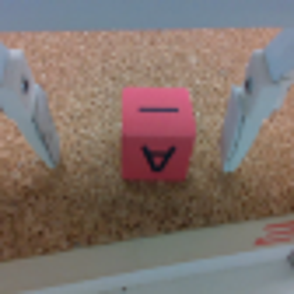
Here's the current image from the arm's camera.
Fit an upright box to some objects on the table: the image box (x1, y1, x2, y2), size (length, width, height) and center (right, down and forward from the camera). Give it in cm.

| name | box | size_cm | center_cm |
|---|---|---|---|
| pink cube | [122, 88, 196, 182] | [3.4, 3.3, 3.7] | [0.4, -0.6, 19.1] |

